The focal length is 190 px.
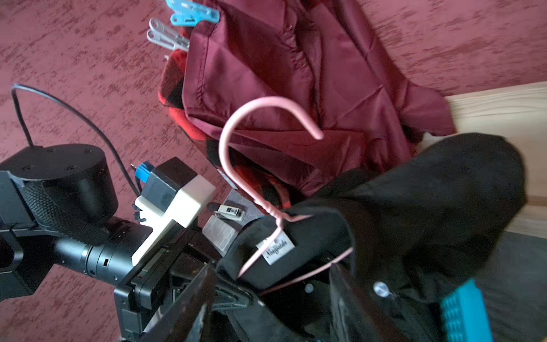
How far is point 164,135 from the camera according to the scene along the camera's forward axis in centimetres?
66.0

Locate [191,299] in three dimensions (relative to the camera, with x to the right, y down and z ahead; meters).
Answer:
(-0.029, 0.045, 0.071)

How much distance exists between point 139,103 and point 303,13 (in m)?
0.560

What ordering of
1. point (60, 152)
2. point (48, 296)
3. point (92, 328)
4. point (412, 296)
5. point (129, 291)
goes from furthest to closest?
point (92, 328)
point (48, 296)
point (412, 296)
point (60, 152)
point (129, 291)

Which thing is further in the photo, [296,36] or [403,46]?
[403,46]

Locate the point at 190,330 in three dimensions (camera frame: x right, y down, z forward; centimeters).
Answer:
(-2.8, 5.3, 6.7)

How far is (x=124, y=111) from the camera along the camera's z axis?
0.583 meters

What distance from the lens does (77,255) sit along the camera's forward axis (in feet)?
0.604

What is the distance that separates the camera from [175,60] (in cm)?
22.9

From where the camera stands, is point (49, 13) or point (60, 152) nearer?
point (60, 152)

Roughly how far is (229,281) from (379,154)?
336 mm

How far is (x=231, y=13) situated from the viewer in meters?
0.245

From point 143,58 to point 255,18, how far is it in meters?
0.537

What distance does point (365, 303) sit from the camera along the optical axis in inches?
2.51

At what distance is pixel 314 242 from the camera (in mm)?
171

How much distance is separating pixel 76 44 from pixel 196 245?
0.648 metres

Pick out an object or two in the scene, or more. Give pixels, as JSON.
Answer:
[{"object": "pink hanger", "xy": [271, 211]}]

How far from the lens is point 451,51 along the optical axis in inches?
14.52
